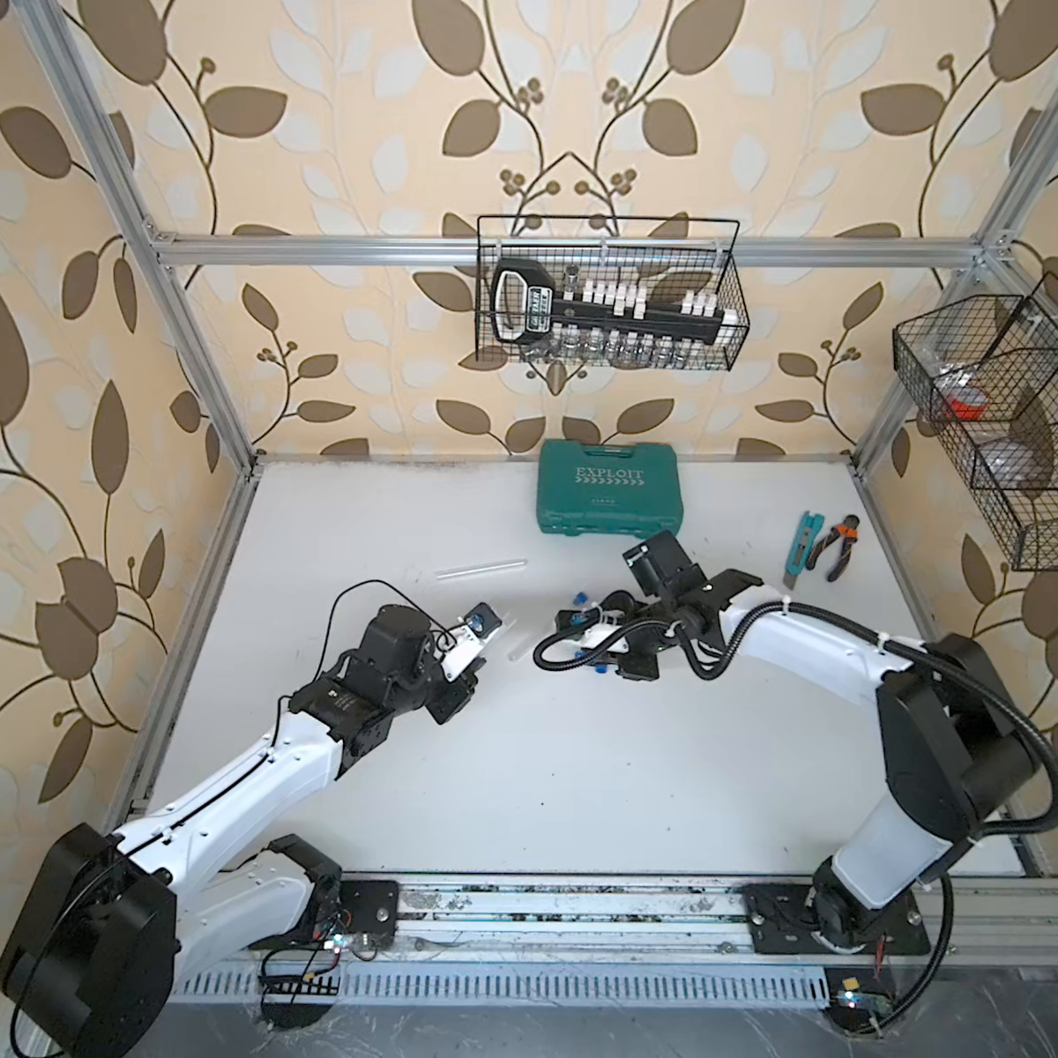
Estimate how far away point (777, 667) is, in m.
0.598
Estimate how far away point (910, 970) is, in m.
0.745
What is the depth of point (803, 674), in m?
0.576
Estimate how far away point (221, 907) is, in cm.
53.8
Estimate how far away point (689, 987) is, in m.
0.716
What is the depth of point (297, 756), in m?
0.542
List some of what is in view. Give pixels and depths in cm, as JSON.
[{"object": "green plastic tool case", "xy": [645, 500], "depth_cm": 111.0}, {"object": "teal utility knife", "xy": [810, 525], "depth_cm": 111.7}]
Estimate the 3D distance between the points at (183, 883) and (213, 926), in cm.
12.5
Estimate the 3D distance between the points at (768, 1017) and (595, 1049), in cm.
18.9
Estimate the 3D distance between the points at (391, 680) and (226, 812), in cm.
18.9
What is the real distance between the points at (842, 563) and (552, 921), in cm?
70.1
